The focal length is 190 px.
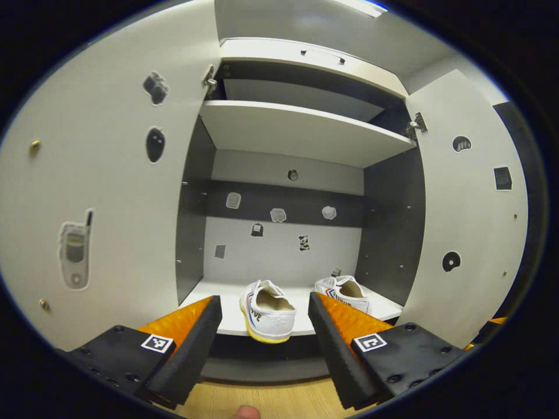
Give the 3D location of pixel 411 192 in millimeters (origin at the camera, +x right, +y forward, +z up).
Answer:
(324, 370, 47)

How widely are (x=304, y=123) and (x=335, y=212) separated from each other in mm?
336

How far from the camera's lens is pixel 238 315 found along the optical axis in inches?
12.27

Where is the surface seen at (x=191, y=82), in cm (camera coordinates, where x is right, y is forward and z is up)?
(-12.6, 19.4, 22.0)

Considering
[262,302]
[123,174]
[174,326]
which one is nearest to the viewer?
[174,326]

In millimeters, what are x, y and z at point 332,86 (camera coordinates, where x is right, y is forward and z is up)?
(146, 370, 361)

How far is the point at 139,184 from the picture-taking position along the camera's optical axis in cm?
14.3

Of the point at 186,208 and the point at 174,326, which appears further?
the point at 186,208

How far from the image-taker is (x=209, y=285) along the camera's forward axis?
45.1cm

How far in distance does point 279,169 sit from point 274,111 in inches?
9.71

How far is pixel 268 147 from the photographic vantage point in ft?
1.680

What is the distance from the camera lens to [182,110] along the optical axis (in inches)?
7.83

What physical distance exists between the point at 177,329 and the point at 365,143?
50.8 cm

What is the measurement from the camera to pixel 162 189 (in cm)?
19.5

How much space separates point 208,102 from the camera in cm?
29.7

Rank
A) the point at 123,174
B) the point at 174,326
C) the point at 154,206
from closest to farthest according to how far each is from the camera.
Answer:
the point at 174,326 < the point at 123,174 < the point at 154,206

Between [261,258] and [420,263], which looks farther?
[261,258]

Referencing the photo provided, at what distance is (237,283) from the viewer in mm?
503

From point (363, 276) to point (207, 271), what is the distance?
504 mm

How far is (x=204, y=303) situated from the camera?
0.120 metres

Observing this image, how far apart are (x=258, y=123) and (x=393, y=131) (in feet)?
1.219

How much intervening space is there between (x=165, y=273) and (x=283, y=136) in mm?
418
